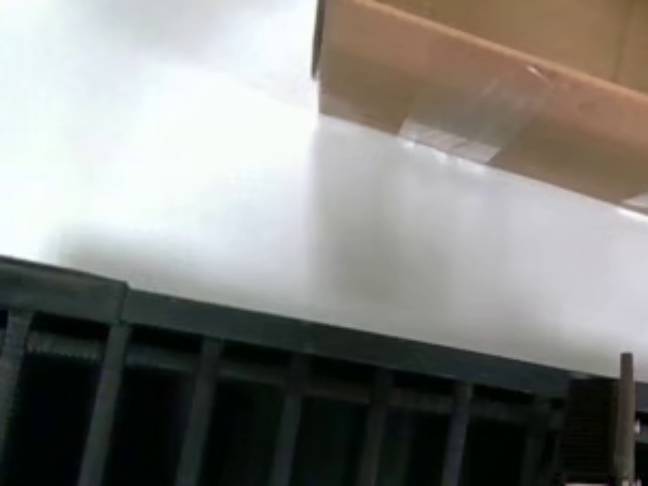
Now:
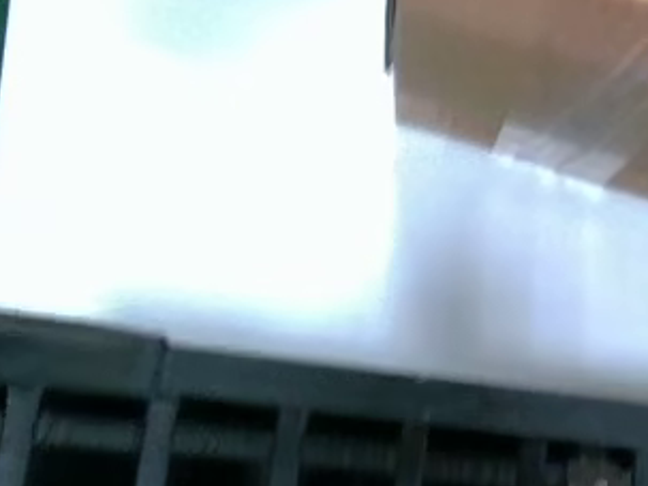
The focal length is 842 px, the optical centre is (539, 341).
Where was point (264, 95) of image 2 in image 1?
[205, 78]
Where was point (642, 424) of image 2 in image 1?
[460, 363]
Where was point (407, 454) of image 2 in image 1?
[294, 375]
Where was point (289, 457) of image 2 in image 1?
[209, 373]
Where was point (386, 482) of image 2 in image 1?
[279, 392]
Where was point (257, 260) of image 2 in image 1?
[194, 213]
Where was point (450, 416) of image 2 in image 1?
[324, 350]
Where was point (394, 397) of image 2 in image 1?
[285, 334]
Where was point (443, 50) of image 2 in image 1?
[346, 69]
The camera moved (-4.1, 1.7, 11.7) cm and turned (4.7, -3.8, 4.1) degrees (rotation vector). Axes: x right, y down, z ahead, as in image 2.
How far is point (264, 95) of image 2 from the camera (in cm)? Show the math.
Same point in image 1: (205, 78)
Lens distortion: small
With the camera's turn undone = (205, 78) rotated by (-4.7, 3.8, -4.1) degrees = (259, 179)
Shift in y = 179 - 95 = 84 px
Pixels from centre = 179 - 341 = -162 px
Depth = (focal length * move down - pixels from centre * move ahead) / shift = (842 * 1.7 - (-162) * 11.7) / 84 = (1431.4 - (-1895.4)) / 84 = 3326.8 / 84 = 39.6 cm
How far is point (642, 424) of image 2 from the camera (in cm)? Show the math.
Same point in image 1: (460, 363)
Lens distortion: small
With the camera's turn undone = (460, 363) rotated by (-4.7, 3.8, -4.1) degrees = (520, 436)
Shift in x = 520 - 642 = -122 px
Pixels from centre = 520 - 539 = -19 px
Depth = (focal length * move right - pixels from centre * move ahead) / shift = (842 * (-4.1) - (-19) * 11.7) / (-122) = (-3452.2 - (-222.3)) / (-122) = -3229.9 / (-122) = 26.5 cm
